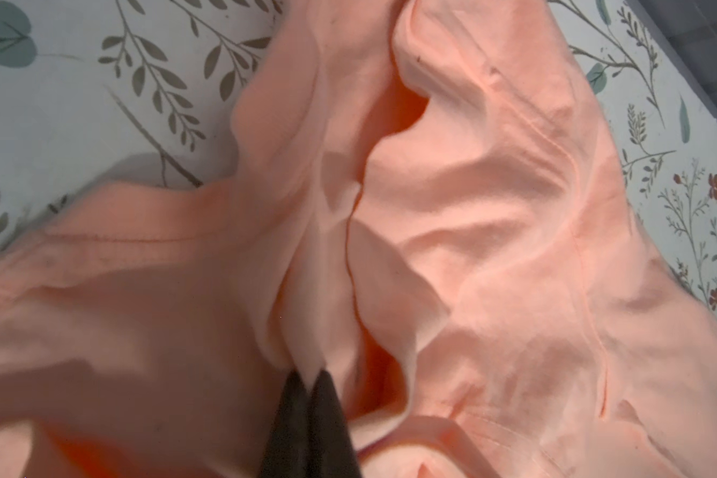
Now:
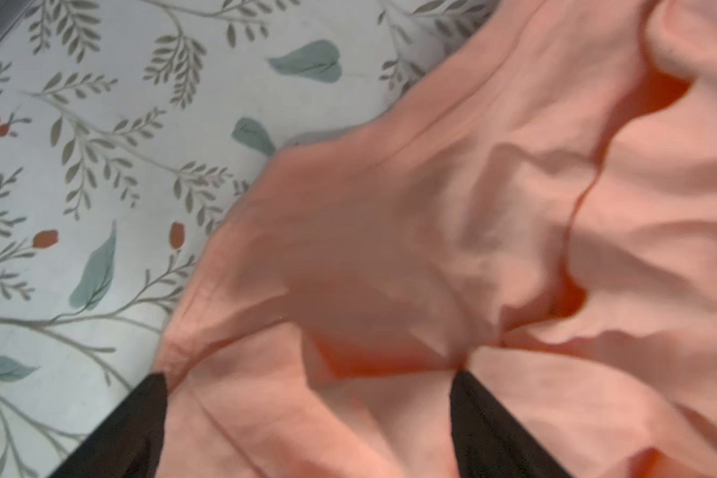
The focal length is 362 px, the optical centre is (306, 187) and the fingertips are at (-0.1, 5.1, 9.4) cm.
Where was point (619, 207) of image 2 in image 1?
[380, 227]
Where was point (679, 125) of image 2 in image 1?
[422, 139]
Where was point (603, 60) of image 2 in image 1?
[356, 70]
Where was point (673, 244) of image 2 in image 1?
[420, 258]
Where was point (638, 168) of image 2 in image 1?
[393, 185]
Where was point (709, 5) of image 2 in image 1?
[447, 10]
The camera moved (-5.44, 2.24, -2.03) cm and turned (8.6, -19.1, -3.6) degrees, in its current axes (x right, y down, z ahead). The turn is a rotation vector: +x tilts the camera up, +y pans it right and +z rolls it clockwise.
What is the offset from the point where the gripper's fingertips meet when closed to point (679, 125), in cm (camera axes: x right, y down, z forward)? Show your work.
Match in image 1: (422, 139)
Lens distortion: small
With the camera's turn undone = (422, 139) rotated by (-8.6, 19.1, 3.6) degrees = (578, 203)
Parallax in x = 578 − 679 = -101 px
Pixels from centre = 578 − 306 = 272 px
Depth = (focal length × move right − pixels from centre × move ahead) ÷ parallax = (362 × (-5.44) − 272 × (-2.03)) ÷ (-101) = (-1969.28 − (-552.16)) ÷ (-101) = -1417.12 ÷ (-101) = 14.0 cm
Right of the camera = (x − centre x) × depth ÷ focal length = (679 − 306) × 14.0 ÷ 362 = 14.4 cm
Down from the camera = (y − centre y) × depth ÷ focal length = (125 − 187) × 14.0 ÷ 362 = -2.4 cm
From the fingertips = (right, down, depth) − fingertips = (14.4, -2.4, 14.0) − (-0.1, 5.1, 9.4) = (14.5, -7.5, 4.6) cm
Would closing now pinch that exact spot? no
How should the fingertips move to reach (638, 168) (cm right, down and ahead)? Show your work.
Match in image 1: (393, 185)
Lens distortion: small
With the camera's turn undone = (393, 185) rotated by (-8.6, 19.1, 3.6) degrees = (538, 255)
Parallax in x = 538 − 638 = -100 px
Pixels from centre = 538 − 306 = 232 px
Depth = (focal length × move right − pixels from centre × move ahead) ÷ parallax = (362 × (-5.44) − 232 × (-2.03)) ÷ (-100) = (-1969.28 − (-470.96)) ÷ (-100) = -1498.32 ÷ (-100) = 15.0 cm
Right of the camera = (x − centre x) × depth ÷ focal length = (638 − 306) × 15.0 ÷ 362 = 13.8 cm
Down from the camera = (y − centre y) × depth ÷ focal length = (168 − 187) × 15.0 ÷ 362 = -0.8 cm
From the fingertips = (right, down, depth) − fingertips = (13.8, -0.8, 15.0) − (-0.1, 5.1, 9.4) = (13.9, -5.9, 5.6) cm
Would closing now pinch that exact spot? no
